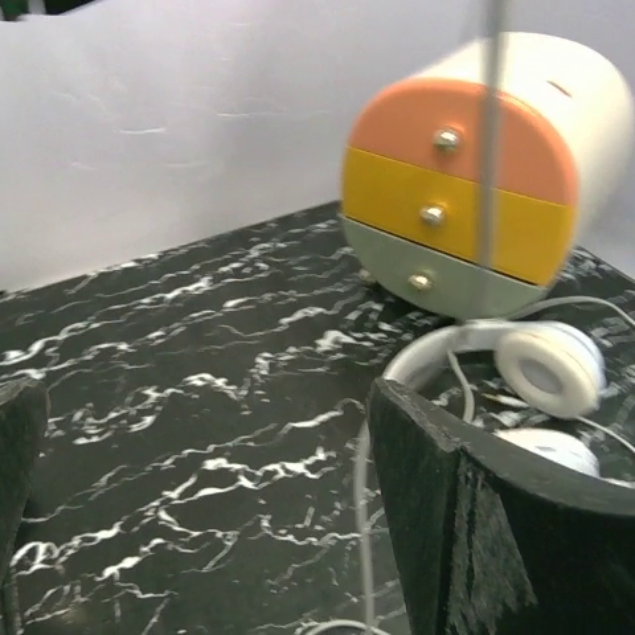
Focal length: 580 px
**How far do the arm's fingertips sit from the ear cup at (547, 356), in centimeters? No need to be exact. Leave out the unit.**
44

